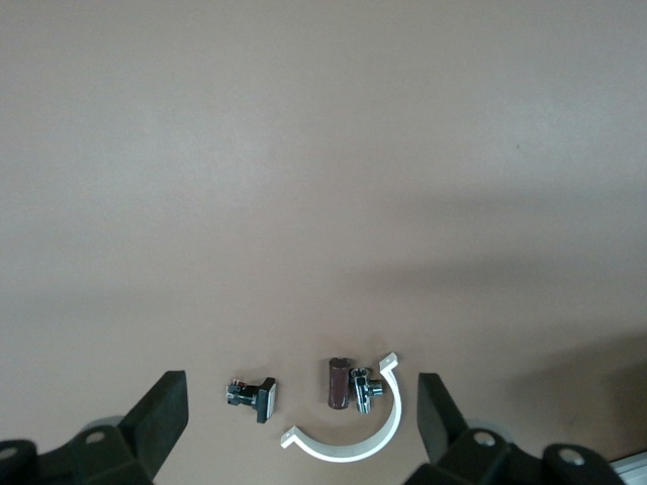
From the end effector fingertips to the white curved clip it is 17.1 inches.
